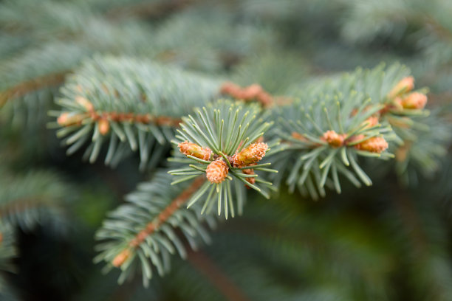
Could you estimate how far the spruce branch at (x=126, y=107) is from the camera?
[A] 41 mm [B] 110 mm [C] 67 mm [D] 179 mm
[D] 179 mm
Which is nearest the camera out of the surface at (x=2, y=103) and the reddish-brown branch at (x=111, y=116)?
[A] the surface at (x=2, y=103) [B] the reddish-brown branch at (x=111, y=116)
[B] the reddish-brown branch at (x=111, y=116)
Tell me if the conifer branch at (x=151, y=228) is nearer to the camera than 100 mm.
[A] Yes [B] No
[B] No
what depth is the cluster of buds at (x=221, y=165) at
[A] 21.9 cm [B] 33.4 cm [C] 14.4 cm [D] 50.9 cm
[C] 14.4 cm
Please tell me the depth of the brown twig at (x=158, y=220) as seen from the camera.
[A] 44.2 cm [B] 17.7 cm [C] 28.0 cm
[B] 17.7 cm
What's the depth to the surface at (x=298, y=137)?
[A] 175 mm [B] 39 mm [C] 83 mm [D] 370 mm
[A] 175 mm
